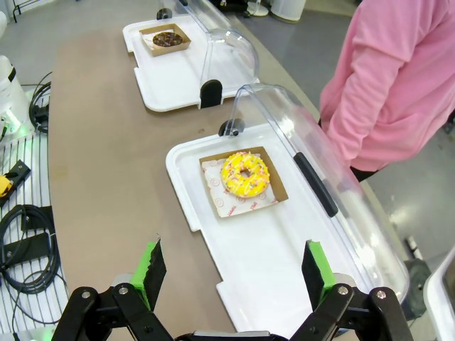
Q: For grasp planning: is the width of the yellow donut located at (x=245, y=187) less than 5 cm? Answer yes or no.
A: no
Q: As the camera sees it, how much left or right, up or down, and forward or back does the brown cardboard box located at (x=280, y=195) need to travel to get to the yellow donut located at (x=245, y=187)? Roughly is fine.
A: 7 cm to the left, then 1 cm up, then 1 cm back
